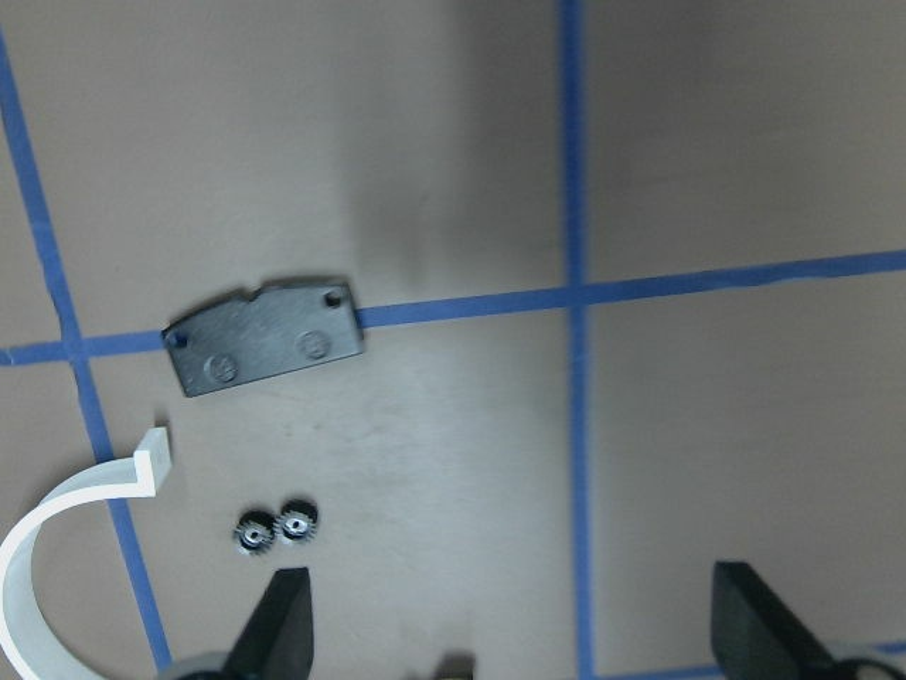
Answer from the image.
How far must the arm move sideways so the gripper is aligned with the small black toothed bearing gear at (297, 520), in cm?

left by 9.8 cm

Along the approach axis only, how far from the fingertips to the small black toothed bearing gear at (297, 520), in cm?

18.0 cm

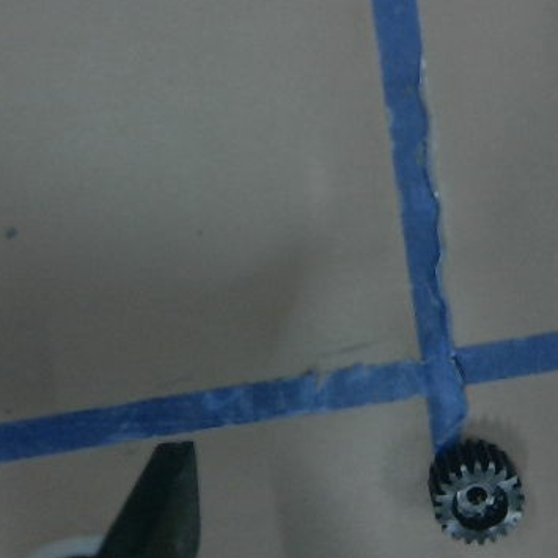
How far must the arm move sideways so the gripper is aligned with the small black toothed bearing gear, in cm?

right by 1.6 cm

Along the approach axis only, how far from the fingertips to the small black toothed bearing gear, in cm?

1.5 cm

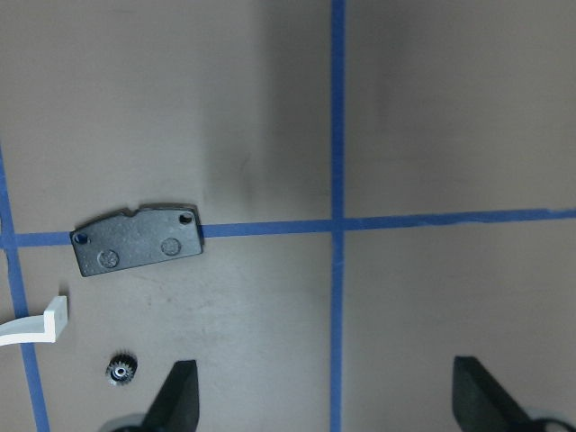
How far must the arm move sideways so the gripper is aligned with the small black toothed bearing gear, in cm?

left by 14.9 cm

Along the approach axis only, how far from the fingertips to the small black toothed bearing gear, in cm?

16.3 cm

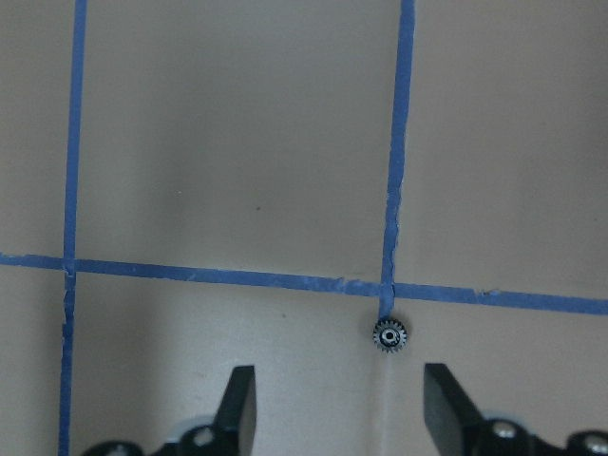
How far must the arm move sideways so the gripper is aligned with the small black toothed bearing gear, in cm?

right by 4.3 cm

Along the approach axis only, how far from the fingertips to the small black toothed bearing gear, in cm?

13.0 cm

